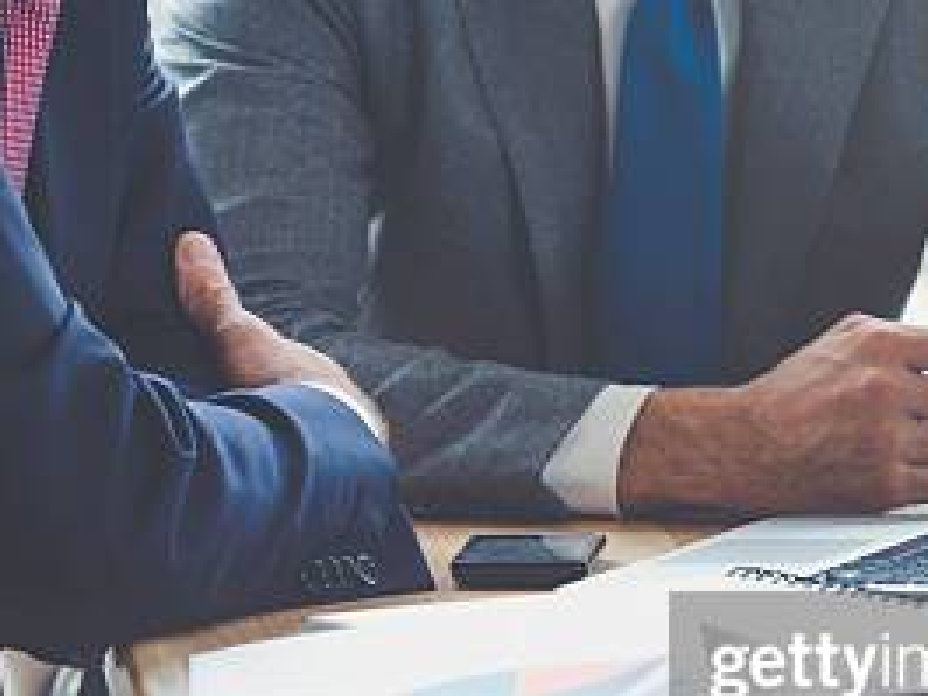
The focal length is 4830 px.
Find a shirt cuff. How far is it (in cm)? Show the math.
Position in the image: (597, 452)
Edges: (569, 508), (628, 386)
Span in pixels = √((628 - 569)² + (508 - 386)²) = 136 px
Actual span ≈ 7.3 cm
Depth = focal length × actual span / span in pixels = 4830 × 7.3 / 136 = 259.3 cm
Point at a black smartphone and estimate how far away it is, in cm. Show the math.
Position in the image: (527, 561)
Edges: (456, 568), (600, 550)
Span in pixels = √((600 - 456)² + (568 - 550)²) = 145 px
Actual span ≈ 7.1 cm
Depth = focal length × actual span / span in pixels = 4830 × 7.1 / 145 = 236.5 cm
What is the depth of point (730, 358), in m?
2.979
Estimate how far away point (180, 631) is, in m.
2.256
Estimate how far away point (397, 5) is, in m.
2.913
